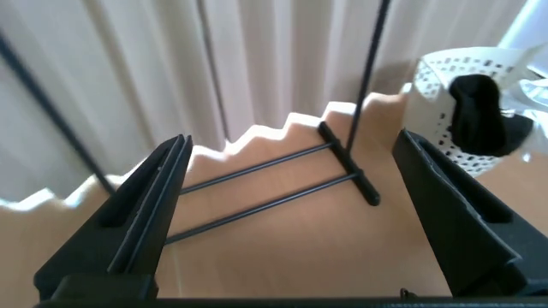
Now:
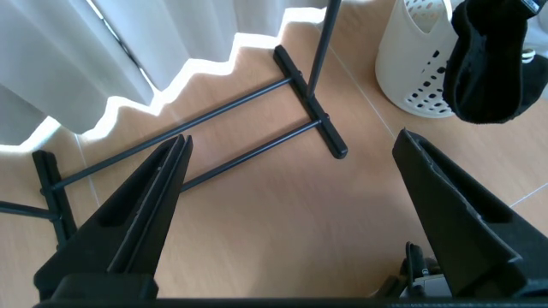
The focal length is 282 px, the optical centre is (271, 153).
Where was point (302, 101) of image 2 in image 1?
[341, 160]
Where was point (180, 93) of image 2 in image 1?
[242, 149]
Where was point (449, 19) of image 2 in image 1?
[447, 90]
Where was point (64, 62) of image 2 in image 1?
[176, 112]
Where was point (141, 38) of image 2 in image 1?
[230, 102]
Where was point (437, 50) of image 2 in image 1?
[443, 113]
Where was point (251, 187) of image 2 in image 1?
[296, 221]
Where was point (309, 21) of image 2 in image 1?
[347, 112]
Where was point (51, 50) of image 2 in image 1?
[173, 103]
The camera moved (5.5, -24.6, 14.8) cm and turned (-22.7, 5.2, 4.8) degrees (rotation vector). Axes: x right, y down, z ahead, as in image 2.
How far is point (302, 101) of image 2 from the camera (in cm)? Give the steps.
Match in image 1: (341, 160)
Lens distortion: small
Corrected for the turn = (341, 160) rotated by (22.7, -5.2, -4.8) degrees = (314, 39)
Parallax in y = 39 - 101 = -62 px
Pixels from centre = 39 - 153 = -114 px
Depth = (focal length * move down - pixels from centre * move ahead) / parallax = (282 * (-24.6) - (-114) * 14.8) / (-62) = (-6937.2 - (-1687.2)) / (-62) = -5250 / (-62) = 84.7 cm
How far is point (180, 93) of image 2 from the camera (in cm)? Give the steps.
Match in image 1: (242, 149)
Lens distortion: small
Corrected for the turn = (242, 149) rotated by (22.7, -5.2, -4.8) degrees = (206, 33)
Parallax in y = 33 - 93 = -60 px
Pixels from centre = 33 - 153 = -120 px
Depth = (focal length * move down - pixels from centre * move ahead) / parallax = (282 * (-24.6) - (-120) * 14.8) / (-60) = (-6937.2 - (-1776)) / (-60) = -5161.2 / (-60) = 86.0 cm
